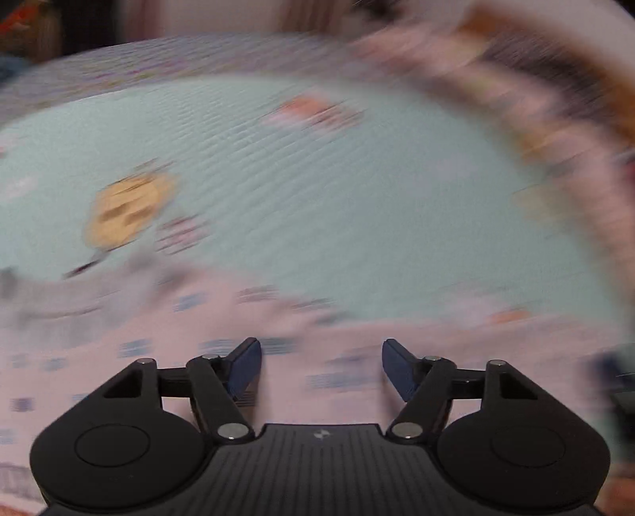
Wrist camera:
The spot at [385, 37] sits 94.0 cm from the camera.
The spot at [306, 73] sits 56.5 cm from the camera.
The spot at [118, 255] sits 18.2 cm from the camera.
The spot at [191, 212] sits 22.4 cm from the camera.
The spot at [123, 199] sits 21.8 cm from the camera.
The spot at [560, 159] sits 44.6 cm from the camera.
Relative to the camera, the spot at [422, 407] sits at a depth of 7.0 cm.
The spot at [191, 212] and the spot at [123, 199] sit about 7.4 cm from each other.
